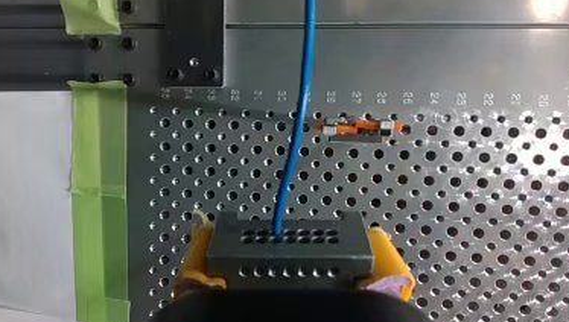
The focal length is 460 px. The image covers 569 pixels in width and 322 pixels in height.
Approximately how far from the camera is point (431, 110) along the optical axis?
14.26 inches

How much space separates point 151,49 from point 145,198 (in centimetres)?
12.7

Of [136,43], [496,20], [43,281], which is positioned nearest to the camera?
[496,20]

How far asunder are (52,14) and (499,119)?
1.262ft

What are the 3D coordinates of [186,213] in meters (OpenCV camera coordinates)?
(-0.085, 0.046, 0.396)

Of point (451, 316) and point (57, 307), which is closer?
point (451, 316)

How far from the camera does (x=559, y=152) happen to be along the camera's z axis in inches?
13.86

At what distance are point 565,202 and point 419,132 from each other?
0.12m

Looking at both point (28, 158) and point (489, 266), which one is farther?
point (28, 158)

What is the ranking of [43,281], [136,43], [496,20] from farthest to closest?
[43,281] > [136,43] > [496,20]

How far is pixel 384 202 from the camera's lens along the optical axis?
14.64 inches

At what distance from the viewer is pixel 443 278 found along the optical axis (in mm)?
370

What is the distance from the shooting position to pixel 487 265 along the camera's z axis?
36.5 cm

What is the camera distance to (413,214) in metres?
0.37

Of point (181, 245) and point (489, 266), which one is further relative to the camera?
point (181, 245)

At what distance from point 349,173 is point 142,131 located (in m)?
0.18

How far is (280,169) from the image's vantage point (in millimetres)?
381

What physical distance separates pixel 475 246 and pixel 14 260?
1.331 feet

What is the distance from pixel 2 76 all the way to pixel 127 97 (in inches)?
4.90

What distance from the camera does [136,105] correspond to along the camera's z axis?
1.294ft

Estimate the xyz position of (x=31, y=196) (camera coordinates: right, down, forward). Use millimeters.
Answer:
(-229, 32, 414)

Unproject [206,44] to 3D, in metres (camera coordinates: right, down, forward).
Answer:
(-0.064, -0.095, 0.378)

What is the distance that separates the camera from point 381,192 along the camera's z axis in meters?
0.37
